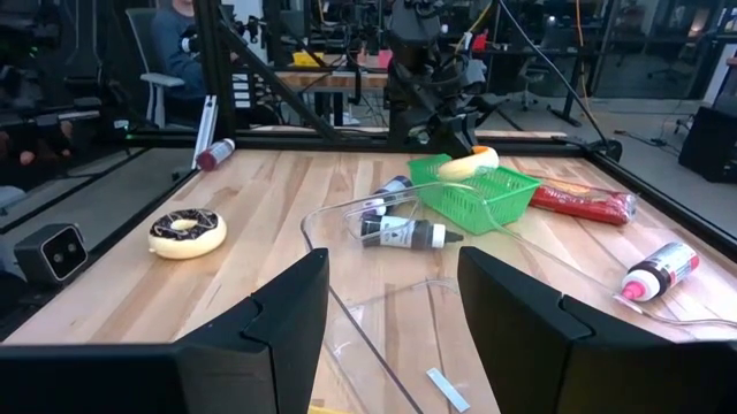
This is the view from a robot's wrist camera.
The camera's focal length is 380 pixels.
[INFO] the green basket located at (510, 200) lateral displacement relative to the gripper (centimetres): 16.8 to the right
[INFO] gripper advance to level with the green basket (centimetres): 34.2
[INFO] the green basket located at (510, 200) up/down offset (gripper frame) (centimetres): 10.5 down
